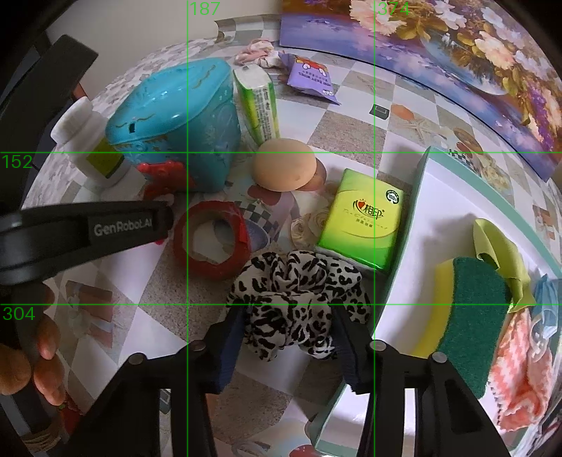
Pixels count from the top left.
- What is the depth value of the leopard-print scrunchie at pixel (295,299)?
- The range from the camera to the leopard-print scrunchie at pixel (295,299) is 10.1 centimetres.
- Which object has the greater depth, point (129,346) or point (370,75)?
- Between point (129,346) and point (370,75), the more distant from the lens is point (370,75).
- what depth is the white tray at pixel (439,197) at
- The range from the camera to the white tray at pixel (439,197) is 15.0 centimetres.
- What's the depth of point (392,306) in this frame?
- The camera sees point (392,306) at a depth of 12.8 centimetres.
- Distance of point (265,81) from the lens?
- By my estimate, point (265,81) is 11.9 centimetres from the camera.
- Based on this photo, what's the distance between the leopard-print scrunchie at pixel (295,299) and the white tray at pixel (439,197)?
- The leopard-print scrunchie at pixel (295,299) and the white tray at pixel (439,197) sit about 15.5 centimetres from each other.
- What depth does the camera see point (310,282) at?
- Point (310,282) has a depth from the camera of 11.4 centimetres.
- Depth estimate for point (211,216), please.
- The z-distance from the camera to point (211,216) is 15.0 centimetres.
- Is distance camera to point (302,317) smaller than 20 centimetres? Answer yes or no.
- Yes
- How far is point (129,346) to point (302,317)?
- The estimated distance from point (302,317) to point (129,346) is 14.4 centimetres.
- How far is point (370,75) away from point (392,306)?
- distance from point (370,75) to point (392,306) is roughly 30.1 centimetres
